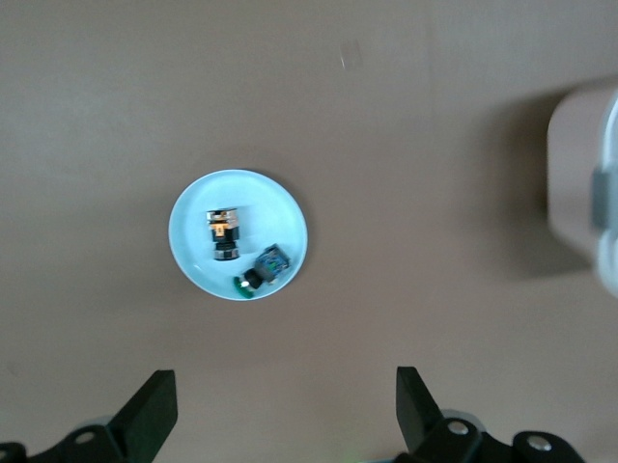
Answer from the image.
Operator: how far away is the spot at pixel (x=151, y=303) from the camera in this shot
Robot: Roughly 55.1 centimeters from the viewpoint.
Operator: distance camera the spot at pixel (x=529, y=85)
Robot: Roughly 45.7 centimeters.
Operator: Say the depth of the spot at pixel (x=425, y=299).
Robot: 54.8 centimeters from the camera.
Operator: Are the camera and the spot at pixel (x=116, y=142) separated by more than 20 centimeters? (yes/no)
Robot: yes
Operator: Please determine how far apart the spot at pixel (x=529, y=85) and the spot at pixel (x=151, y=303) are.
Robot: I'd say 58.9 centimeters.
